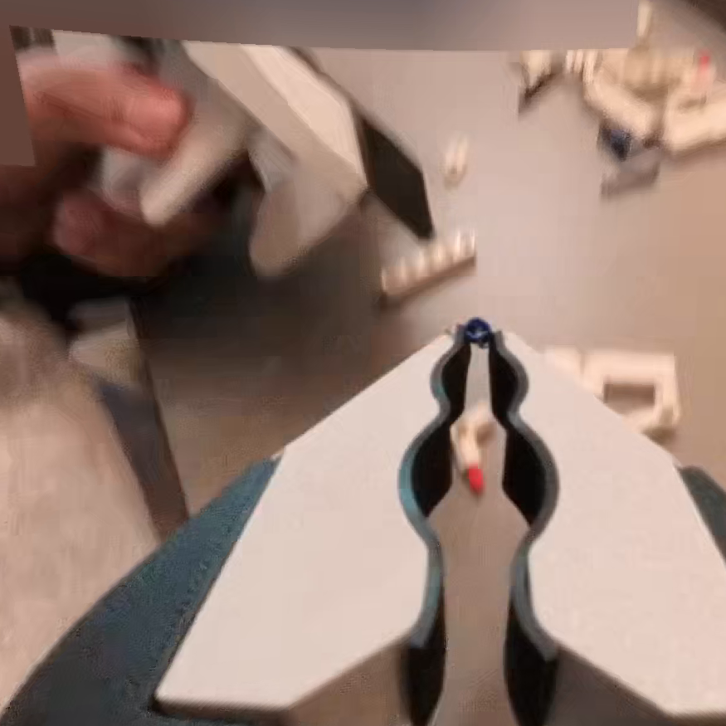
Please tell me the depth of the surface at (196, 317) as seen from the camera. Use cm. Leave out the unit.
27.2

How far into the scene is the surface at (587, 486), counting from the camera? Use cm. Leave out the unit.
8.6

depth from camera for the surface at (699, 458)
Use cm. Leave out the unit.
20.0

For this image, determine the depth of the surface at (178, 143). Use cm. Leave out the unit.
19.4

